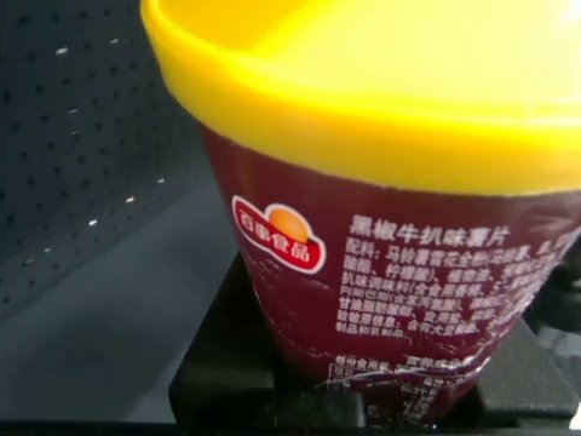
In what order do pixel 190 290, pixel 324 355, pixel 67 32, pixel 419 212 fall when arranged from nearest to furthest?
pixel 419 212
pixel 324 355
pixel 67 32
pixel 190 290

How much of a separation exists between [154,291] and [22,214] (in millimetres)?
135

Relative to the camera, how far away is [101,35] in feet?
1.14

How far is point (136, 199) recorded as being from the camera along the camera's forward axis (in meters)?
0.46

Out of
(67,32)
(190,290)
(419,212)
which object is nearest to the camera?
(419,212)

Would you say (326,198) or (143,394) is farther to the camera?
(143,394)

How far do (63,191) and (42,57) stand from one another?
114 mm

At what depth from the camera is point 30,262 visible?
0.36 meters

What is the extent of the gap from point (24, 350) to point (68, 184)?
0.469ft

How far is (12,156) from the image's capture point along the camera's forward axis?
12.32 inches

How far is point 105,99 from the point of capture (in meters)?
0.37

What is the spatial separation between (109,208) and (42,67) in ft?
0.50

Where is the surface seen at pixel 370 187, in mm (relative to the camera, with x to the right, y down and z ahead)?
(8, -3, 38)

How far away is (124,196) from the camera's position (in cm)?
43.6

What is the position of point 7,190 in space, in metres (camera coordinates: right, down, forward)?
(-0.217, -0.021, 0.319)

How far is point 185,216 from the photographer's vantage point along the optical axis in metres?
0.53

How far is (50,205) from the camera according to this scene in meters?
0.36

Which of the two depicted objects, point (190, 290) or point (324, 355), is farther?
point (190, 290)

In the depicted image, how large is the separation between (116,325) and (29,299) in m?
0.08

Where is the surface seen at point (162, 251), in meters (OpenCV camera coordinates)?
(-0.145, 0.038, 0.463)

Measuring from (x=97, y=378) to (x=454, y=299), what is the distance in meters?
0.35

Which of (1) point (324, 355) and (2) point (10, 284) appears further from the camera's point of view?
(2) point (10, 284)

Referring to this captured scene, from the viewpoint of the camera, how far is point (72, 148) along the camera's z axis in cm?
35.6
